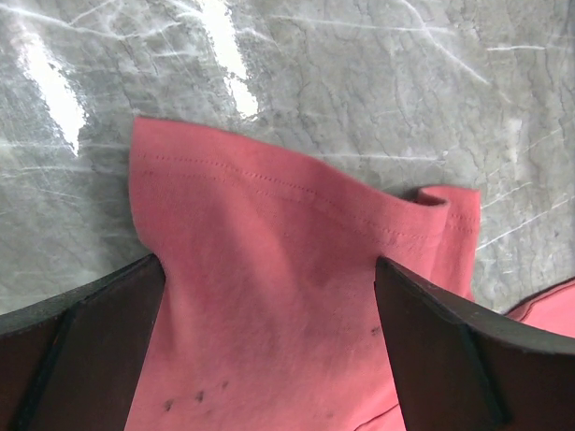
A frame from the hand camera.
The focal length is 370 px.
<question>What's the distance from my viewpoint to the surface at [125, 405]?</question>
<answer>around 11.3 centimetres</answer>
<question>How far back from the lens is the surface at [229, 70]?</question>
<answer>around 13.7 centimetres</answer>
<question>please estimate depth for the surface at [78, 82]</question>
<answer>around 12.5 centimetres</answer>
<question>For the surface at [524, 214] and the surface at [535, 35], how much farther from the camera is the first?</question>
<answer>around 3.2 centimetres</answer>
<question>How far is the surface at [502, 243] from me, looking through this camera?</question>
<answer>around 20.0 centimetres</answer>
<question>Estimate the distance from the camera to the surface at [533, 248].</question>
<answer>around 20.8 centimetres</answer>
